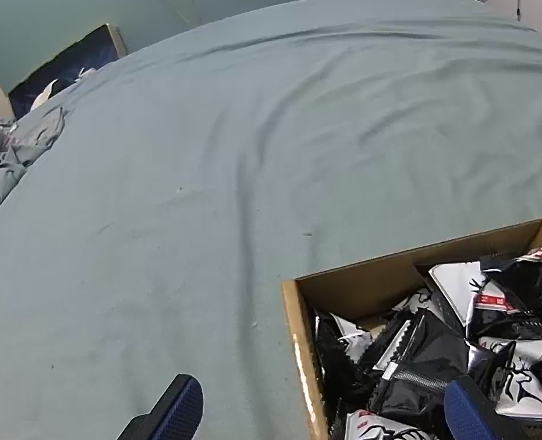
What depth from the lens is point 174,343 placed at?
0.259 metres

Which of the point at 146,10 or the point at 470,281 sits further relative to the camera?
the point at 146,10

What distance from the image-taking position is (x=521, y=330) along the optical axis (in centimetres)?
14.1

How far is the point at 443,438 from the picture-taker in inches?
5.09

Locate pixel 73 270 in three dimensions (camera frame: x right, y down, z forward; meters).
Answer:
(-0.215, 0.045, 0.345)

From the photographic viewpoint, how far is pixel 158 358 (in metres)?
0.254

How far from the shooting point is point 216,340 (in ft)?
0.828

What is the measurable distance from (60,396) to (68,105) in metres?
0.715

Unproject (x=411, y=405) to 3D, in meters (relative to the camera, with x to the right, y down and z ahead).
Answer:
(0.063, 0.083, 0.138)

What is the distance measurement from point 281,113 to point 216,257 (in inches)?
8.37

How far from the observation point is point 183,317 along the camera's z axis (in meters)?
0.272

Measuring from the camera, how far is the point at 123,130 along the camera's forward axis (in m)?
0.525

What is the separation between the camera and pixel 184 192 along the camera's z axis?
37.3cm

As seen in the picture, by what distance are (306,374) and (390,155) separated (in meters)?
0.252

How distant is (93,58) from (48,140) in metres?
1.130

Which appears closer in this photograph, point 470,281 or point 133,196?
point 470,281

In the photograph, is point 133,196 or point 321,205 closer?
point 321,205

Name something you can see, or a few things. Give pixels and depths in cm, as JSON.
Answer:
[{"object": "wide bed sheet", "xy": [329, 129], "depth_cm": 38.7}, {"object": "brown cardboard box", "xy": [452, 251], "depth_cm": 18.8}]
